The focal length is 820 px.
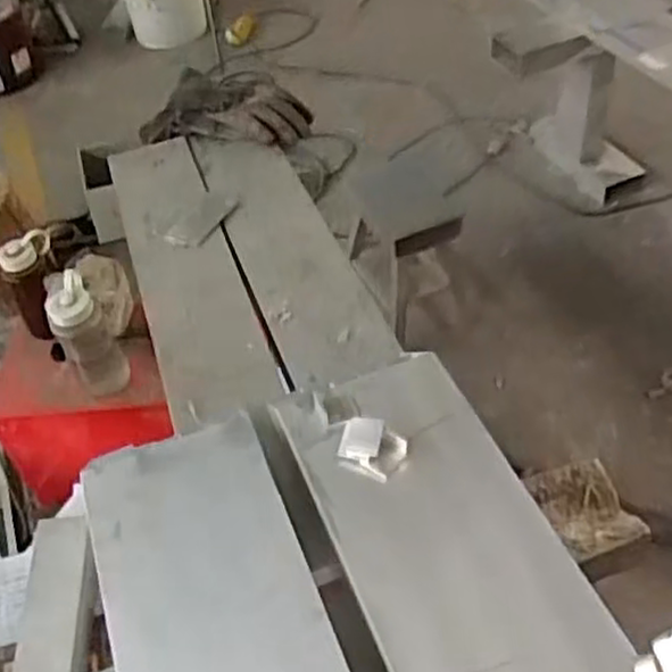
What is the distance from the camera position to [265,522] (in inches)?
24.99

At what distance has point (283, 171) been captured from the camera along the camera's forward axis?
1138 millimetres

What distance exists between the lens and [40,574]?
74.1cm

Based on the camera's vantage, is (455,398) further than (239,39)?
No

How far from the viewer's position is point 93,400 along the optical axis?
4.272 ft

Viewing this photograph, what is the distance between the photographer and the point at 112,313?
1298 mm

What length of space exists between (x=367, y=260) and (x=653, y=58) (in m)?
0.689

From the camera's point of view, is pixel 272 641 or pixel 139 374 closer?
pixel 272 641

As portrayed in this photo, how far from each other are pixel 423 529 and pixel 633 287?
1443 mm

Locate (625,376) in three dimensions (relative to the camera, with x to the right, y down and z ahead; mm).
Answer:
(568, 80, 1651)

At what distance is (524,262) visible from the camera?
1.997 m

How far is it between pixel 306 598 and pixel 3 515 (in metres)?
1.165

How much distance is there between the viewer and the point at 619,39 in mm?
1696

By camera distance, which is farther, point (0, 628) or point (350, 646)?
point (0, 628)

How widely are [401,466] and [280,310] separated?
32.5 cm

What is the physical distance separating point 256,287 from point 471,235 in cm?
114.1

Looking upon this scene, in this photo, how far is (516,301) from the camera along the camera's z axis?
6.288ft

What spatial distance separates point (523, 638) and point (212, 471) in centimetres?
27.4

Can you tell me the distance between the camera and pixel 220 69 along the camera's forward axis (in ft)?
8.777

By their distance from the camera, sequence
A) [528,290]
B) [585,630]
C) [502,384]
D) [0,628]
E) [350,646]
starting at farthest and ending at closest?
[528,290] > [502,384] > [0,628] > [350,646] > [585,630]

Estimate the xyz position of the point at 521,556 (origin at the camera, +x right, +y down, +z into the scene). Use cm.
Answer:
(12.9, 15.4, 58.4)

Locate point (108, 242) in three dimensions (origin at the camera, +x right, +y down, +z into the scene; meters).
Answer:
(-0.364, -0.149, 1.292)

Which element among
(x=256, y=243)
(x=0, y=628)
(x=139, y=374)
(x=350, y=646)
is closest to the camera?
(x=350, y=646)
